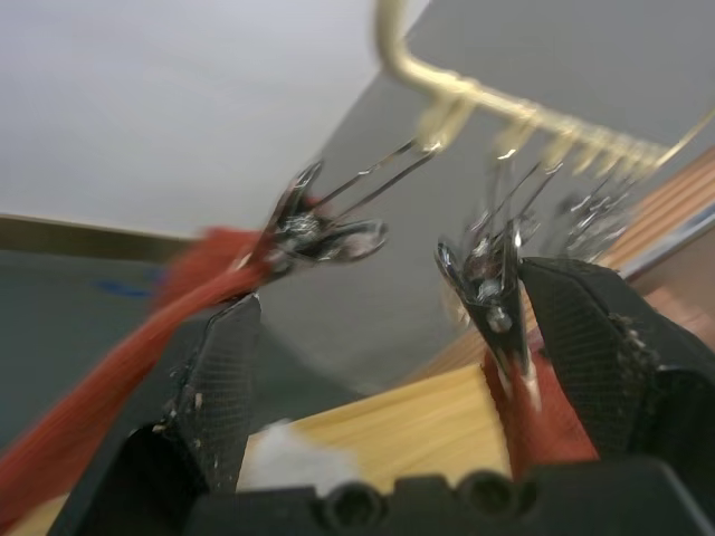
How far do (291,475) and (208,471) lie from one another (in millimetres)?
267

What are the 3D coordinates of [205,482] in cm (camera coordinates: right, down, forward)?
(-2.4, 3.3, 6.7)

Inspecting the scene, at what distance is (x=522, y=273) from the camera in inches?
4.33

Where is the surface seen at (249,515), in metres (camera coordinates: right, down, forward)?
(-0.014, 0.031, 0.054)

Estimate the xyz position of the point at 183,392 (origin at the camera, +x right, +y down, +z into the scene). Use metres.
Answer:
(-0.026, 0.018, 0.064)

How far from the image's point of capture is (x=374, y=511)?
0.053 meters

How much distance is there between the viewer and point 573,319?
0.266ft

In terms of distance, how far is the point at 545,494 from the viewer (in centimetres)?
5.0

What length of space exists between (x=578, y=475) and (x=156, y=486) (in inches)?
2.25

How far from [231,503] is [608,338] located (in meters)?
0.061

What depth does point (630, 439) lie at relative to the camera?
6.7 centimetres

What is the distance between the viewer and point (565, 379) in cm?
8.5

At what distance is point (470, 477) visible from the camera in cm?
5.6

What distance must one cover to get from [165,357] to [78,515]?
0.97 inches

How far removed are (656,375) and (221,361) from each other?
0.069 metres

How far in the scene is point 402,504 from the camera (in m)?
0.054

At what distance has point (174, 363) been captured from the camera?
71mm

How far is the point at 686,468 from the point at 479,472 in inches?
1.18
